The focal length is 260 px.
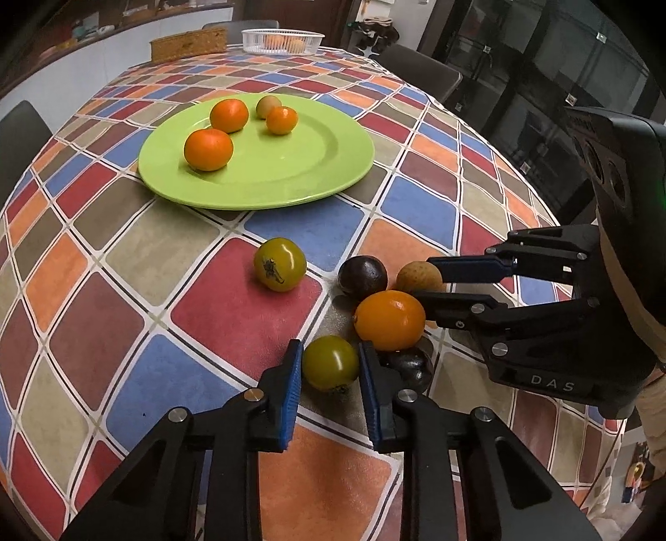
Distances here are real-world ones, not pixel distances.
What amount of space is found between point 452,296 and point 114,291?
202 millimetres

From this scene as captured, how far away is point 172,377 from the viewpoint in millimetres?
107

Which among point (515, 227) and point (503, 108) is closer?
point (515, 227)

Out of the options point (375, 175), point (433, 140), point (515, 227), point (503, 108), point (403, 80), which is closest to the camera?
point (375, 175)

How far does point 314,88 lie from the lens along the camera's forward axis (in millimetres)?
344

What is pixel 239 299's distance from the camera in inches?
5.41

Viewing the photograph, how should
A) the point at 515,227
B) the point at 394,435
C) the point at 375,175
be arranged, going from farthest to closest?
the point at 515,227, the point at 375,175, the point at 394,435

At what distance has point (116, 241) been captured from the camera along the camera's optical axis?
5.36 inches

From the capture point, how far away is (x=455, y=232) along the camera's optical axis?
0.209 metres

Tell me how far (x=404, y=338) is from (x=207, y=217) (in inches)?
5.90

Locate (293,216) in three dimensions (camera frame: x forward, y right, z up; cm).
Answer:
(17.7, -2.6, 4.7)

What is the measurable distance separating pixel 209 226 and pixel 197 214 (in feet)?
0.052

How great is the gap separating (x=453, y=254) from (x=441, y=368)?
0.097 meters

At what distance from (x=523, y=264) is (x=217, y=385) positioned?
18.6cm

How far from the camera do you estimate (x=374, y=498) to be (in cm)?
9.6

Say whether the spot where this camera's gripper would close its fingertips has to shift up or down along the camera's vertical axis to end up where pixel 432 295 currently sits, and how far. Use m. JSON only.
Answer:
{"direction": "up", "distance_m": 0.028}

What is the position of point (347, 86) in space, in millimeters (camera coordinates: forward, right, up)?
(384, 32, 375)

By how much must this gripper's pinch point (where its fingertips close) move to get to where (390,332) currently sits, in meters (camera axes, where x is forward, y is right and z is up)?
(-0.010, 0.029, 0.011)

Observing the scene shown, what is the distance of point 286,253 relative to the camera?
13.0cm

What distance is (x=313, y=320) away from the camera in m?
0.141

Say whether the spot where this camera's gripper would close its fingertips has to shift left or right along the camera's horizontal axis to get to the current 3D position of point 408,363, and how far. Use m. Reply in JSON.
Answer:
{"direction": "right", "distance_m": 0.039}

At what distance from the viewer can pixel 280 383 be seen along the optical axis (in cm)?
8.9

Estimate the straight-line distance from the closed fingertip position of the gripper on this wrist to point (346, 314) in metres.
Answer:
0.025

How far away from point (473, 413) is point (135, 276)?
18.8cm

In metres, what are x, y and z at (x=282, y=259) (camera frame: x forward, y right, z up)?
(0.129, -0.024, 0.012)

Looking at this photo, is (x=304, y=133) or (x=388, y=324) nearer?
(x=388, y=324)

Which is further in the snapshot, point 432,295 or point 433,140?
point 433,140
